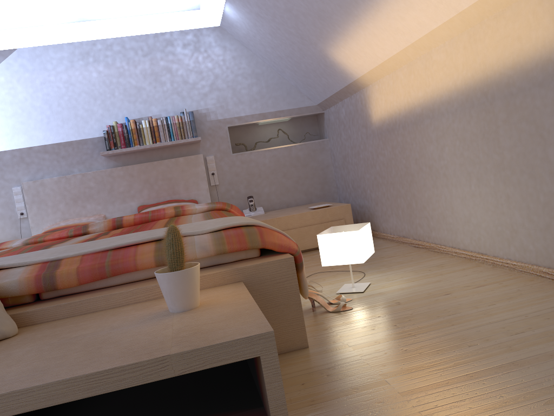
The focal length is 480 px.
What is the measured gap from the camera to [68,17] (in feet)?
14.1

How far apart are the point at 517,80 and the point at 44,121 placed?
397 centimetres

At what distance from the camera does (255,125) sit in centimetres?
512

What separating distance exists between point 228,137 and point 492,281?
3091mm

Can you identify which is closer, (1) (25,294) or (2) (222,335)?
(2) (222,335)

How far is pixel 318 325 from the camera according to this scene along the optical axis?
2081mm

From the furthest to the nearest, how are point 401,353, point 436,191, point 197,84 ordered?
point 197,84
point 436,191
point 401,353

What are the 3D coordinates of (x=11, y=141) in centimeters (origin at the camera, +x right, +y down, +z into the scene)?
(-244, -61, 440)

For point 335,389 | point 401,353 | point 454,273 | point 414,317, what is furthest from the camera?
point 454,273

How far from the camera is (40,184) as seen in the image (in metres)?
4.36

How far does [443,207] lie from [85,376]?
96.0 inches

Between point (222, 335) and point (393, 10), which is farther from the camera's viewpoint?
point (393, 10)

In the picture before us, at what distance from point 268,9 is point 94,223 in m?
2.09

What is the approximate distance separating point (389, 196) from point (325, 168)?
1.32 m

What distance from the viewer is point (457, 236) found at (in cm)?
288

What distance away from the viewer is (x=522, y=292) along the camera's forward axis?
6.74 ft

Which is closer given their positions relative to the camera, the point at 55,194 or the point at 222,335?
the point at 222,335

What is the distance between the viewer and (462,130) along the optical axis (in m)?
2.64

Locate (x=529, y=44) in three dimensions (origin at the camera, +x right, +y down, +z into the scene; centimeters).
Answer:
(108, -70, 206)

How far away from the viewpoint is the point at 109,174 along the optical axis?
447cm

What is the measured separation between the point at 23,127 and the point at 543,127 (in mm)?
4218

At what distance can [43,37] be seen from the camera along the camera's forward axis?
14.5 ft

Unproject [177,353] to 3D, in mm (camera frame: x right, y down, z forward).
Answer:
(-232, 338, 1115)
